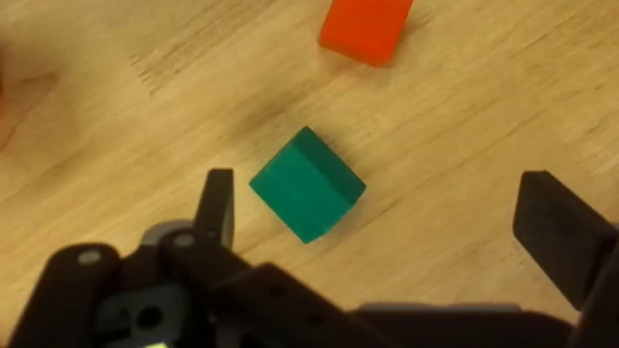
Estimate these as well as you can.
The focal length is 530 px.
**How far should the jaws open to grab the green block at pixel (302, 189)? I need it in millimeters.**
38 millimeters.

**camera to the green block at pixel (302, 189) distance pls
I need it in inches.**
8.8 inches.

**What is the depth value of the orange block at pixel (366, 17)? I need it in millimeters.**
230 millimeters.

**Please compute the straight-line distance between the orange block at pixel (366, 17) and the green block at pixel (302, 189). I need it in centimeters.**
7.9 centimeters.

